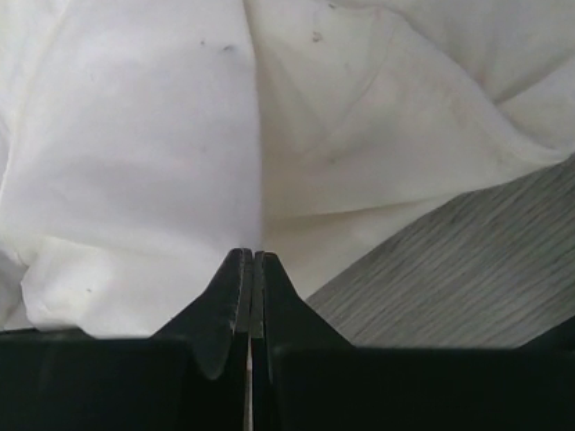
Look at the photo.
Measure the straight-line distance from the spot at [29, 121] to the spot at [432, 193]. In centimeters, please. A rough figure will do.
17cm
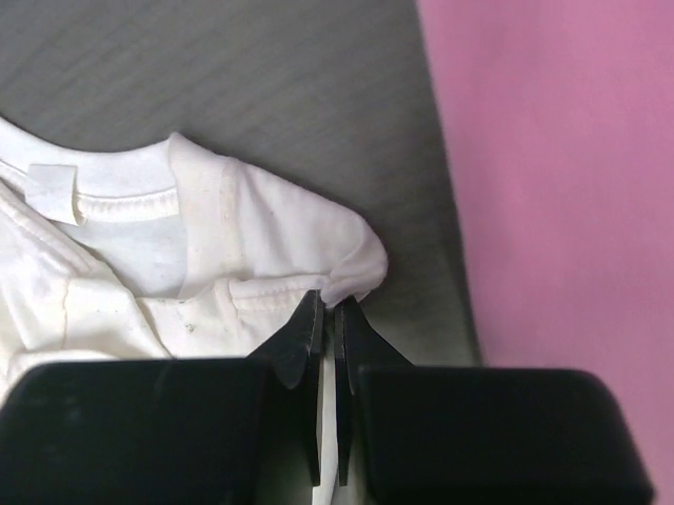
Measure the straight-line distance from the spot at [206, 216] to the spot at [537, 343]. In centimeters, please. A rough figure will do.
12cm
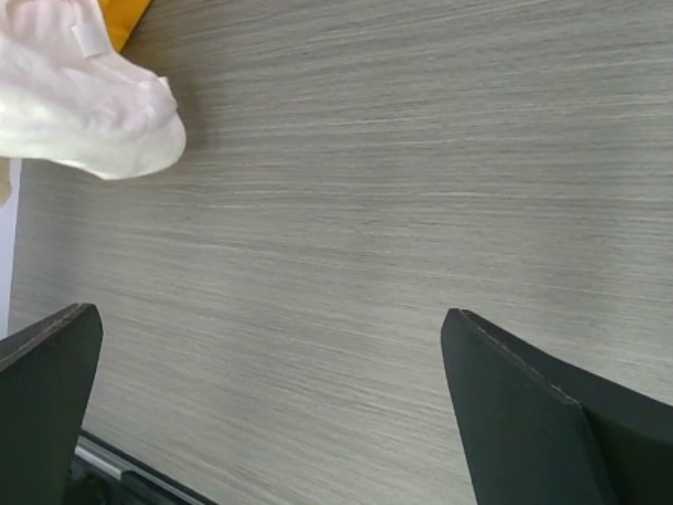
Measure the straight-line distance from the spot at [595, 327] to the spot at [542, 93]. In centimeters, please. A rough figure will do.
14cm
